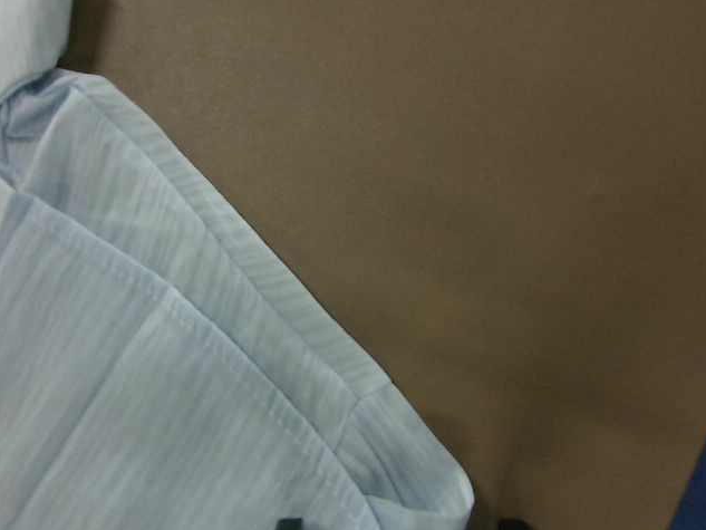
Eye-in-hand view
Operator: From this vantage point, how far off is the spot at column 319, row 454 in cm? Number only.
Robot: 15.6
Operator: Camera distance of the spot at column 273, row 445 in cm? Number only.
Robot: 16.0
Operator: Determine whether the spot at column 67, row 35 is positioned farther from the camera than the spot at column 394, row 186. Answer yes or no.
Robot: yes
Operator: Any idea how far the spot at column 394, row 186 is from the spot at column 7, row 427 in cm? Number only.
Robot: 15.5
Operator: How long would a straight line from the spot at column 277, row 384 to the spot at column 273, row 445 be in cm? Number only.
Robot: 1.9
